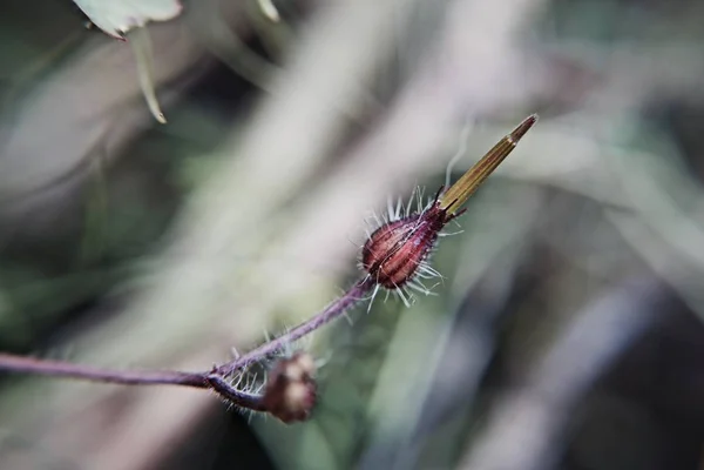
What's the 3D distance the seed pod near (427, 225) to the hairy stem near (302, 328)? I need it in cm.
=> 1.6 centimeters
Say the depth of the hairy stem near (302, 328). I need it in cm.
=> 11.6 centimeters
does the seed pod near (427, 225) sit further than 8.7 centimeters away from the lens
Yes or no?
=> yes
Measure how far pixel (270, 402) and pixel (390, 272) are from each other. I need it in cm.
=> 1.8 centimeters
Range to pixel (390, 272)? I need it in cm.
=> 11.6 centimeters
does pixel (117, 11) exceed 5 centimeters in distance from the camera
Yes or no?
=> yes
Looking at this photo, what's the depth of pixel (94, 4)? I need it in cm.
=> 12.0 centimeters
